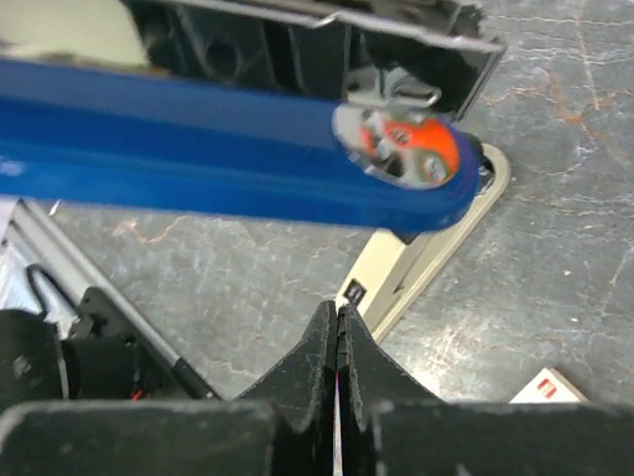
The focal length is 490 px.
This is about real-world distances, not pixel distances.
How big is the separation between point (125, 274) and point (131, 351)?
0.273 ft

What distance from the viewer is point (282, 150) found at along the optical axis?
10.1cm

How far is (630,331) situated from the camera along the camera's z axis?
240mm

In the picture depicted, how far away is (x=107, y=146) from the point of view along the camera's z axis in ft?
0.296

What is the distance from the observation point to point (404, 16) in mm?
108

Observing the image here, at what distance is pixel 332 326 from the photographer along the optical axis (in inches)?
4.84

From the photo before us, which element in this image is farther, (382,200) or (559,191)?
(559,191)

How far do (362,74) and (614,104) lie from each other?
0.214 meters

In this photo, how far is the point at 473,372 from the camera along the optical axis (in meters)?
0.283

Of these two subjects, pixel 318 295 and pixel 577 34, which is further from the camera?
pixel 318 295

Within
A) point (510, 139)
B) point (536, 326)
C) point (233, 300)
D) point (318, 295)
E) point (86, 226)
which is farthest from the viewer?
point (86, 226)

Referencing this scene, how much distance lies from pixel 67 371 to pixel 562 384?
1.179 feet

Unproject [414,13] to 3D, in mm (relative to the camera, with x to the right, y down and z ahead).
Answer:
(22, -51, 110)

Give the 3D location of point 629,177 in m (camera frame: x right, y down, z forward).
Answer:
(0.167, -0.032, 0.249)

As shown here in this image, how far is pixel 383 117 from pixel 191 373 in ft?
1.177

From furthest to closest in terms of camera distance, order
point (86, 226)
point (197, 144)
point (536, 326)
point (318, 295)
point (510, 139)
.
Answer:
point (86, 226) > point (318, 295) > point (510, 139) > point (536, 326) > point (197, 144)

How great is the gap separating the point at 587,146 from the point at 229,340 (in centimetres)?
29.3

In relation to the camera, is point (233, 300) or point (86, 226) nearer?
point (233, 300)

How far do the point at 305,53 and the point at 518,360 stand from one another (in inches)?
9.02

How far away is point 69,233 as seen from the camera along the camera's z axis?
1.830 ft

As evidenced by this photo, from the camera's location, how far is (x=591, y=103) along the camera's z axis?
0.869ft

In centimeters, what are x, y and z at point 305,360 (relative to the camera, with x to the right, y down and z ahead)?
(-0.2, 2.5, 9.9)

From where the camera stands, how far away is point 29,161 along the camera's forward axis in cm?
8.9
